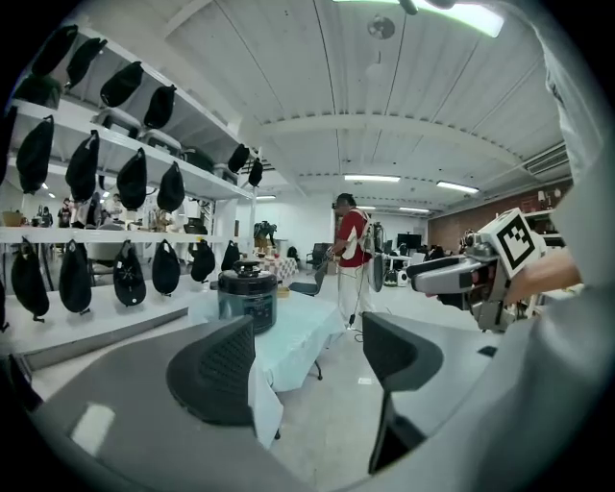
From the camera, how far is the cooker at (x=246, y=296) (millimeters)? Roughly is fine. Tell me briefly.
The cooker at (x=246, y=296) is at a depth of 468mm.
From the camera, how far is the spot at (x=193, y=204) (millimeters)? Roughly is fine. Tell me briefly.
The spot at (x=193, y=204) is at a depth of 2965mm.
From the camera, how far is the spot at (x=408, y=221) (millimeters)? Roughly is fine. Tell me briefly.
The spot at (x=408, y=221) is at a depth of 4764mm.
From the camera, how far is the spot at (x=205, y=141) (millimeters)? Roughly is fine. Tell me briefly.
The spot at (x=205, y=141) is at a depth of 963mm.
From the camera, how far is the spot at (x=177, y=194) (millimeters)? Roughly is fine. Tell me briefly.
The spot at (x=177, y=194) is at a depth of 575mm.
